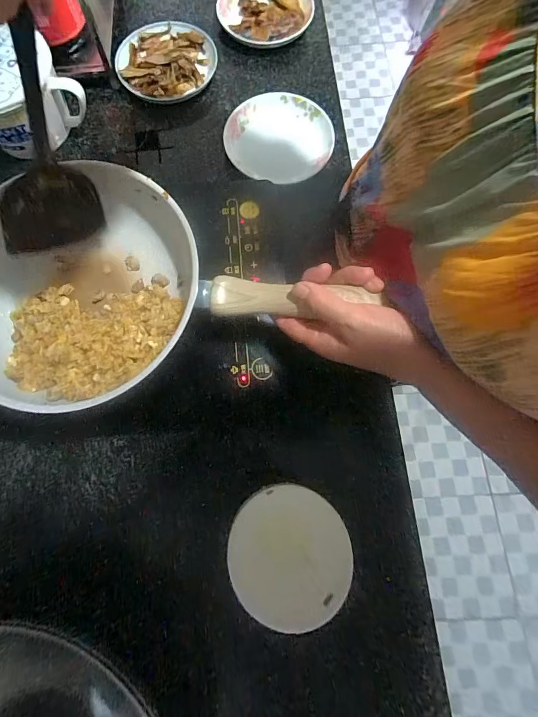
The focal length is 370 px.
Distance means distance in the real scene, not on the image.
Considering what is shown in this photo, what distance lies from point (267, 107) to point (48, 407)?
1.632 feet

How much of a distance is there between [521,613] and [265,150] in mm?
1451

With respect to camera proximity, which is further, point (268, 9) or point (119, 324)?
point (268, 9)

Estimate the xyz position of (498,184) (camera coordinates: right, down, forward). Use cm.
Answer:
(12.8, -10.3, 21.6)

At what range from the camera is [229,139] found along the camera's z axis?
49.5 centimetres

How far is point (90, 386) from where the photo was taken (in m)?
0.351

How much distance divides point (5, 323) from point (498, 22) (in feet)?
1.571

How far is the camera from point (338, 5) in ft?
5.131

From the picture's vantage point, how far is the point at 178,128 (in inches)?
19.93

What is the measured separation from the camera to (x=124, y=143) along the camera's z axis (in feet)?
1.609

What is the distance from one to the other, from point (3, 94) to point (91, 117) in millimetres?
147

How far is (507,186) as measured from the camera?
21.2 cm

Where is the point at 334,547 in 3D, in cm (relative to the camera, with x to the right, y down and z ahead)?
(5.9, 18.2, 43.4)

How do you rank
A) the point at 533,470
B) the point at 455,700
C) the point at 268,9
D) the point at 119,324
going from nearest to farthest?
the point at 533,470
the point at 119,324
the point at 268,9
the point at 455,700

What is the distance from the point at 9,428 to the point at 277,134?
0.537 meters

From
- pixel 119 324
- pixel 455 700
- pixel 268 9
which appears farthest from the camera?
pixel 455 700

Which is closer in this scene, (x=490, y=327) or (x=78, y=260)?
(x=490, y=327)

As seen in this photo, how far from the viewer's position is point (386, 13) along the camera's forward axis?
1.596 meters

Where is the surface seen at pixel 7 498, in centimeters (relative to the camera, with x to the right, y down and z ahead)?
(-30.2, 15.2, 42.5)

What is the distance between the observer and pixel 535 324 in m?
0.219

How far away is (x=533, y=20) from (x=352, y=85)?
5.598 feet

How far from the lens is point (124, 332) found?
359mm

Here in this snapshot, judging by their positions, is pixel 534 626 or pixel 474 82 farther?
pixel 534 626
